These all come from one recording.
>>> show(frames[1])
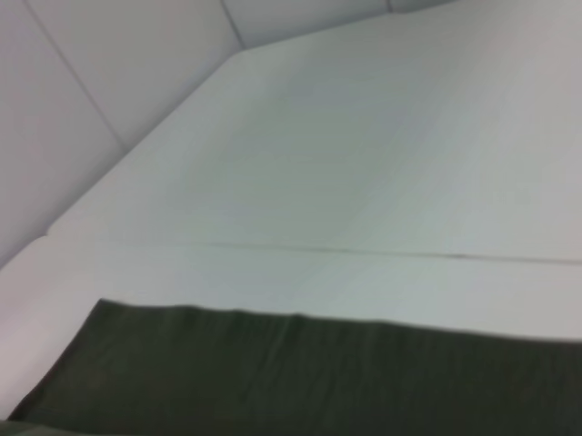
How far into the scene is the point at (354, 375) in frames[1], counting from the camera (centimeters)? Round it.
~41 centimetres
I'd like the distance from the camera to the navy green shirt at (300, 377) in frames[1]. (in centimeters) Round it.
~44 centimetres
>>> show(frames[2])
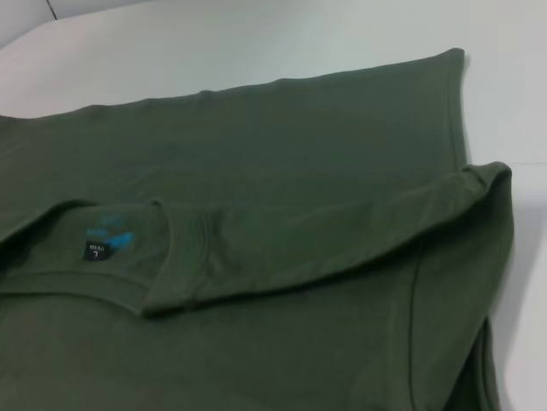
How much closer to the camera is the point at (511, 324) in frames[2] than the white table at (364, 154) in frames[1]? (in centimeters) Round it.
42 centimetres
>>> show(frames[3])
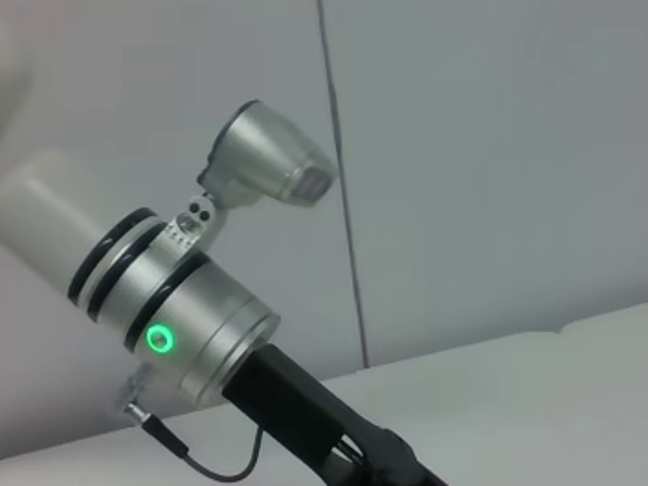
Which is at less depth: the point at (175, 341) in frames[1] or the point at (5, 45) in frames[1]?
The point at (175, 341) in frames[1]
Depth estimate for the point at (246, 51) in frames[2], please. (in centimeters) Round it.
~65 centimetres
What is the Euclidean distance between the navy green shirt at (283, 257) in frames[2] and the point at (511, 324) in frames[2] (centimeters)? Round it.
~13 centimetres
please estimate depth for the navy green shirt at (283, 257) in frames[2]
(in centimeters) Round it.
~32 centimetres
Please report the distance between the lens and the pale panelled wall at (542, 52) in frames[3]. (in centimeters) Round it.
~89 centimetres
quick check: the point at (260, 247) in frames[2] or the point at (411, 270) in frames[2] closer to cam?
The point at (411, 270) in frames[2]
